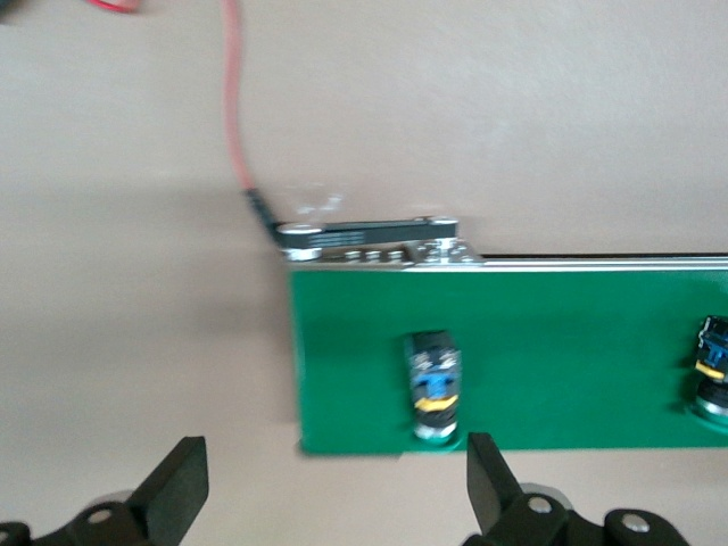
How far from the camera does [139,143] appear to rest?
1.086ft

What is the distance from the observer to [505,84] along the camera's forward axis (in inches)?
12.75

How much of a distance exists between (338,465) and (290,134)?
30.8 cm

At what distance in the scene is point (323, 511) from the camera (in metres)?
0.444

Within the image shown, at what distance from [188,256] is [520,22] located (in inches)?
12.12

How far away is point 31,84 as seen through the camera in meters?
0.317

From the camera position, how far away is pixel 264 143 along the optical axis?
333mm

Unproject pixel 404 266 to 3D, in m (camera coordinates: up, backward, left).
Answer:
(0.008, -0.296, -0.025)

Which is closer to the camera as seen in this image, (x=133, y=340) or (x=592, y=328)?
(x=592, y=328)

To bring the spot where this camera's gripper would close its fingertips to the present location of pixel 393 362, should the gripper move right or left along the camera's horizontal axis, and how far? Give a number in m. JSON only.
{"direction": "right", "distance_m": 0.029}

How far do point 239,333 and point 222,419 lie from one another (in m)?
0.090

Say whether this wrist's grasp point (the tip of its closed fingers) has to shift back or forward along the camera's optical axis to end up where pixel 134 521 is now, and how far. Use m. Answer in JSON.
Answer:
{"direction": "back", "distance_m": 0.062}

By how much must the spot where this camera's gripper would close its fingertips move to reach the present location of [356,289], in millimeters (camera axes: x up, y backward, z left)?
(54, -135, -3)

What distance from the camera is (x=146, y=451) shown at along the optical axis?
1.369ft

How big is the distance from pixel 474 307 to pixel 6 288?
380 mm

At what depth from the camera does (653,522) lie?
0.094 meters

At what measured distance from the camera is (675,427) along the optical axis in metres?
0.333

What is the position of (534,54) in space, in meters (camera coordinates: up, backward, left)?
(0.163, -0.318, -0.121)

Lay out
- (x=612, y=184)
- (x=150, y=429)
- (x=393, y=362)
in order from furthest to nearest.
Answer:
(x=150, y=429)
(x=612, y=184)
(x=393, y=362)

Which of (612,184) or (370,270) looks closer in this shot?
(370,270)

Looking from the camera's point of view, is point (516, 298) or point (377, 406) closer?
point (516, 298)

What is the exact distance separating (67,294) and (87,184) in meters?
0.096

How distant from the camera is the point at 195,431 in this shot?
16.20 inches

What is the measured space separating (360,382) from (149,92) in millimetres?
262

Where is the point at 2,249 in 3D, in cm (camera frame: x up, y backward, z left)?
(2.3, -35.4, 29.5)

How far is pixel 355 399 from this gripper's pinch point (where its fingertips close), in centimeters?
16.3

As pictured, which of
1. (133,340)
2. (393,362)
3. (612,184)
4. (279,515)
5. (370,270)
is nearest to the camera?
(370,270)
